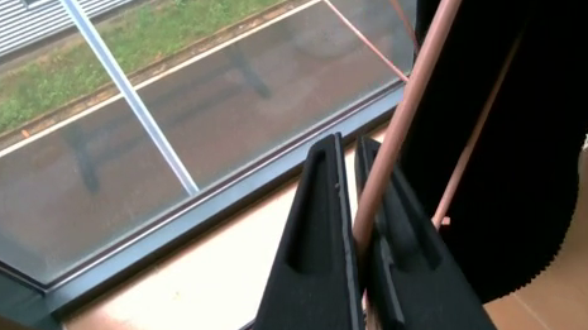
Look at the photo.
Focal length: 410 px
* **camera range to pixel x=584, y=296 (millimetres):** 1076
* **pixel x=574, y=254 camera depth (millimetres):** 1149
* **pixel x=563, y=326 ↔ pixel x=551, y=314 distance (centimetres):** 4
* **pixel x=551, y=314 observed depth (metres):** 1.06
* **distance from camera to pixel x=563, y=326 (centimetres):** 104
